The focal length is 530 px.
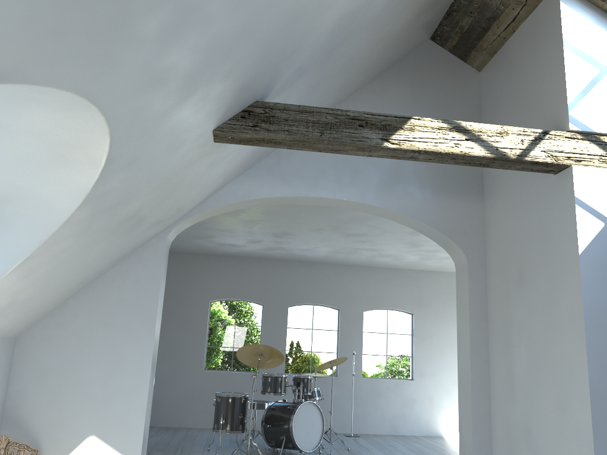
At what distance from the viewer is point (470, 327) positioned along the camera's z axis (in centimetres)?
444

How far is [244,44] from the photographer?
2.59 meters

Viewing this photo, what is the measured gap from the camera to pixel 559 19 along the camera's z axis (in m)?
3.74

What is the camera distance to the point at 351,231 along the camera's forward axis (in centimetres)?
717

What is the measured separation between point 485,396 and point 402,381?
206 inches

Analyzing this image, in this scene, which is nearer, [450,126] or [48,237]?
[48,237]

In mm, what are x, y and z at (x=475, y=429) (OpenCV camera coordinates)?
(1387, 1636, 4247)

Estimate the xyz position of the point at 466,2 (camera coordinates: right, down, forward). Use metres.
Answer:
(1.37, -1.89, 4.42)

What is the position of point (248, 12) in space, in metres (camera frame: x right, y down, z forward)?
(-0.25, -0.97, 2.36)

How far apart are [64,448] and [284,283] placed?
5.87 metres

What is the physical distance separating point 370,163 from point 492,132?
1366mm

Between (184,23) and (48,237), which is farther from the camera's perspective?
(48,237)

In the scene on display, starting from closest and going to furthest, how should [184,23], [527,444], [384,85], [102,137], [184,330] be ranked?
[184,23], [102,137], [527,444], [384,85], [184,330]

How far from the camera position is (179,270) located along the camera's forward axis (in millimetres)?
9338

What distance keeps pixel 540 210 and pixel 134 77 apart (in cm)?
295

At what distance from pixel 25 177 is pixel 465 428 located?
3.76 meters

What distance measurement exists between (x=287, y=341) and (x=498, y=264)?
565cm

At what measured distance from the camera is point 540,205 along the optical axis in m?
3.81

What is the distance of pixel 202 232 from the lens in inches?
302

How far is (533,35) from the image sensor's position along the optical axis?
13.4 ft

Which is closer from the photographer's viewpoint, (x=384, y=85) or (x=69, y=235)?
(x=69, y=235)

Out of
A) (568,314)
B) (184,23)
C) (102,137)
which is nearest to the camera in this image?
(184,23)

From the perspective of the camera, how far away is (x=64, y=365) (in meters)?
3.98
